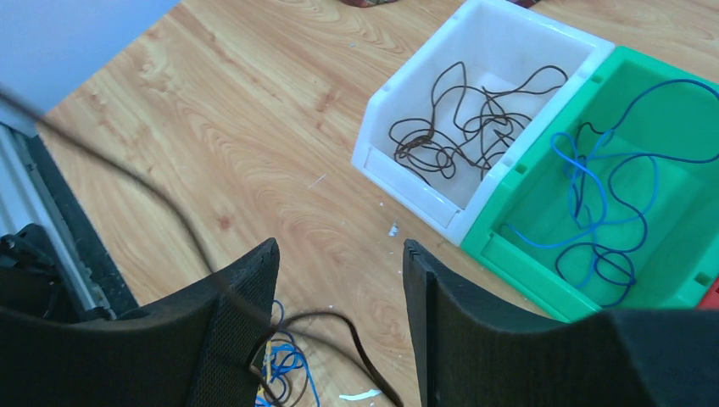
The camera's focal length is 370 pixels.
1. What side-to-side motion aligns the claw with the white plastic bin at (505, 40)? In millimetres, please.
That's 137 millimetres right.
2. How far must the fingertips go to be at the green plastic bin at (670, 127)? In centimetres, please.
I'd put it at 27.9 centimetres.
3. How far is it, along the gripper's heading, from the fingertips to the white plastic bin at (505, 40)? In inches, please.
The white plastic bin at (505, 40): 9.2 inches.
